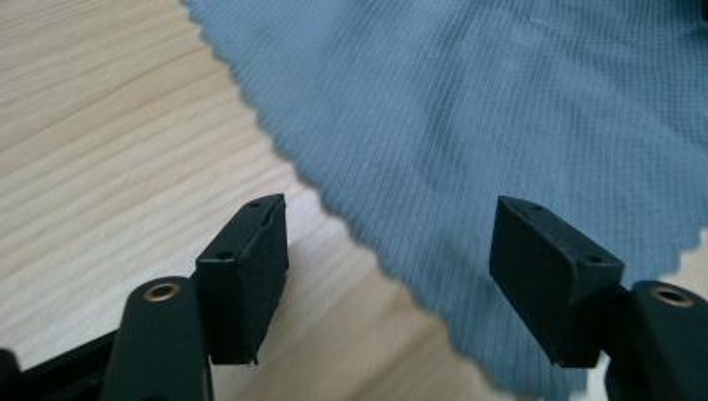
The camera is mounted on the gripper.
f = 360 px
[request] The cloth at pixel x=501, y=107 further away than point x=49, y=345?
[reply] yes
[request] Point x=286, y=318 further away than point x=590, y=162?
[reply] no
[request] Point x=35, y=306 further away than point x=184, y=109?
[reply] no
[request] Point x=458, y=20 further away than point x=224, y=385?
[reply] yes
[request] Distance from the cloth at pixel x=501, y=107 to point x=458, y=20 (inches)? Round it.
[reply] 2 inches
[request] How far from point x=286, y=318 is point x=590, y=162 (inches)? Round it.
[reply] 5 inches
